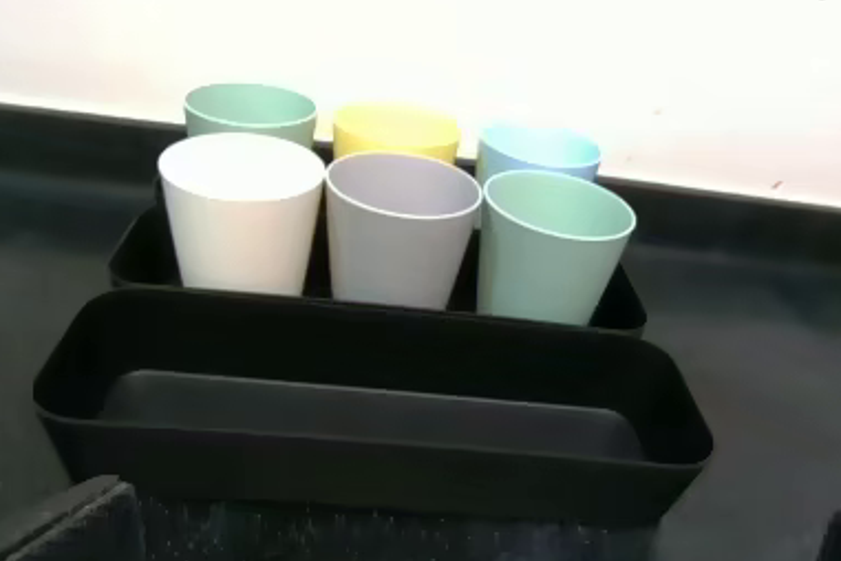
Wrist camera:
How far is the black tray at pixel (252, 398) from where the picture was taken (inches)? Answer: The black tray at pixel (252, 398) sits about 13.4 in away.
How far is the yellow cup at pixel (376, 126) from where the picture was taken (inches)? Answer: The yellow cup at pixel (376, 126) sits about 18.4 in away.
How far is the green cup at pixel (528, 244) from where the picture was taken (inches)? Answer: The green cup at pixel (528, 244) sits about 14.1 in away.
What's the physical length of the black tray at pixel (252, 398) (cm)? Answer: Approximately 28.2 cm.
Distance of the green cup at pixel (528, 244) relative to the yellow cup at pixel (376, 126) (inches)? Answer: I'd say 6.4 in.
